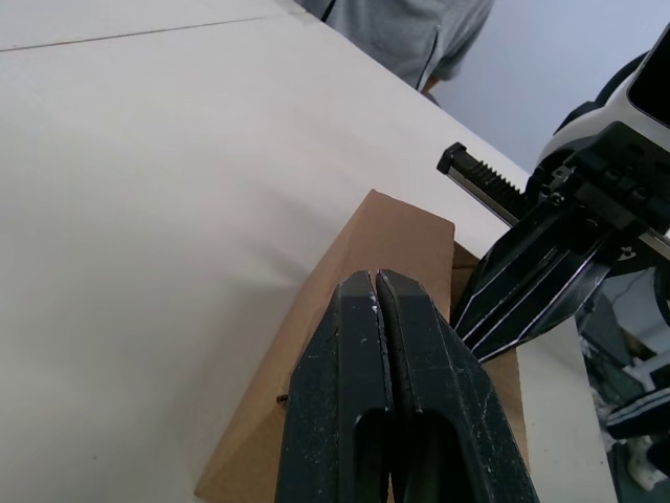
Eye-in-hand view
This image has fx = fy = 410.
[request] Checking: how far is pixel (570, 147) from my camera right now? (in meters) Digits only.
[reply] 0.145
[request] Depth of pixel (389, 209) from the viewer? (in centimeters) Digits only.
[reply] 15.2
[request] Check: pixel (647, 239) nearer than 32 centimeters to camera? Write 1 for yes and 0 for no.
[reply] 1
